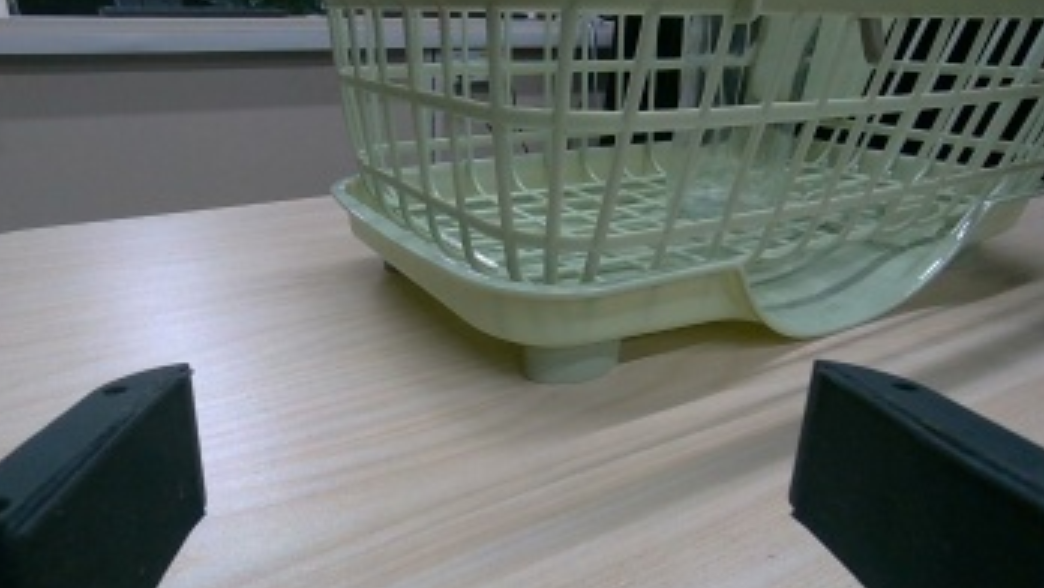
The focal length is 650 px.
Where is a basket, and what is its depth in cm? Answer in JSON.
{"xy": [646, 205], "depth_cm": 43.6}
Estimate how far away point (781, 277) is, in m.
0.340
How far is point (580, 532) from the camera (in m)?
0.189
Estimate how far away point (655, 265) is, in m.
0.246
